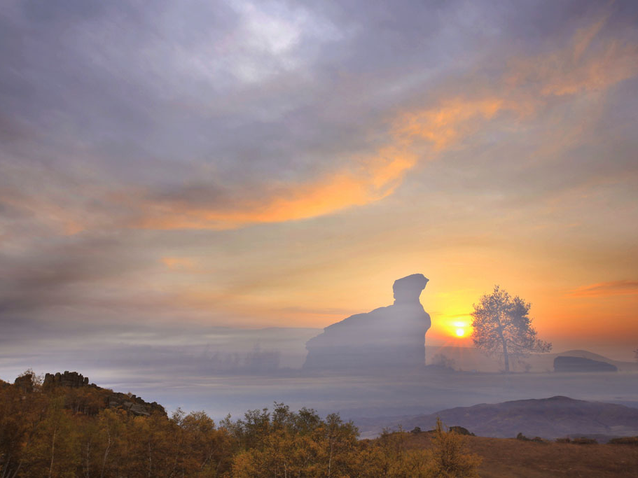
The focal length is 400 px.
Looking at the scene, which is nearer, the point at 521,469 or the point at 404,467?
the point at 404,467

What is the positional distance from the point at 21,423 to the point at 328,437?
62.4 metres

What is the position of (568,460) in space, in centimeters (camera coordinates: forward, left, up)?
(7846, -4897, -4410)

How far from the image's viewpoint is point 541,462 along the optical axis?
78563 millimetres

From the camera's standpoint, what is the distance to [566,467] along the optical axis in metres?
74.5

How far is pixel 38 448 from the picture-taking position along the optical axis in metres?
77.9

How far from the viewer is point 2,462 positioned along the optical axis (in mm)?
76925

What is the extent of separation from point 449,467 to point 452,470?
1.52 ft

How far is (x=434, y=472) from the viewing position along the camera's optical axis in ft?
201

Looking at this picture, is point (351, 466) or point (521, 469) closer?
point (351, 466)

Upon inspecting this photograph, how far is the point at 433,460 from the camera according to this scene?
64.6m

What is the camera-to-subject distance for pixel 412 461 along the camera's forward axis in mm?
61256

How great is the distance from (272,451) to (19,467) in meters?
53.3

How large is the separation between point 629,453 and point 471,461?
1659 inches

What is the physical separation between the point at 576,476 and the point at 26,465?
103040mm

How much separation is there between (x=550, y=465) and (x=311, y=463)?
158 feet

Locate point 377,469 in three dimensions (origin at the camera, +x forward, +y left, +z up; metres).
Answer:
(58.34, -8.61, -34.27)

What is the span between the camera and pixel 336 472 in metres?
60.0

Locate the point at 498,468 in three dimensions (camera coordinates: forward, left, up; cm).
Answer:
(7747, -3493, -4521)

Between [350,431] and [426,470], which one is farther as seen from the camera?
[350,431]

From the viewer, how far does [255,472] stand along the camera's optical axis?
6273cm
